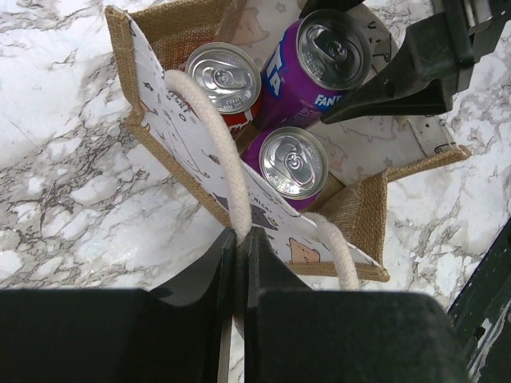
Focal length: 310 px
Q1. How much jaw opening does the purple can at column 320, row 60 require (centimeters)? Reply in plain English.
A1. Approximately 5.3 centimeters.

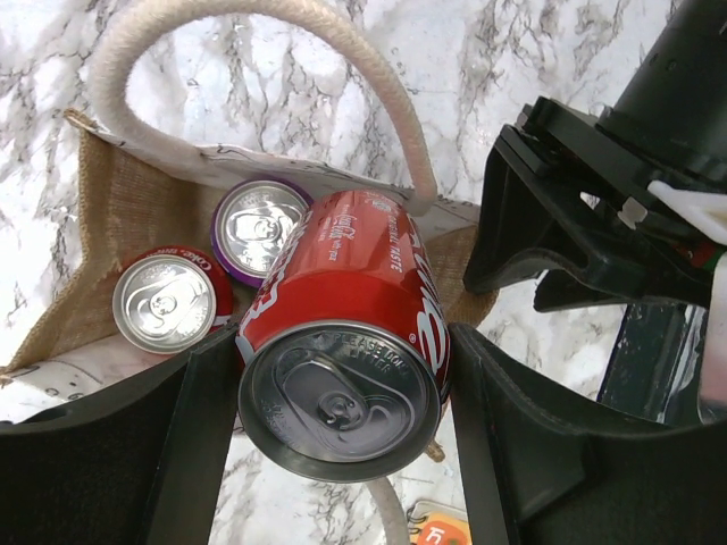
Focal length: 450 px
Q2. How much jaw opening does the red can at column 344, row 337 require (centimeters)? Reply in plain English.
A2. Approximately 5.7 centimeters.

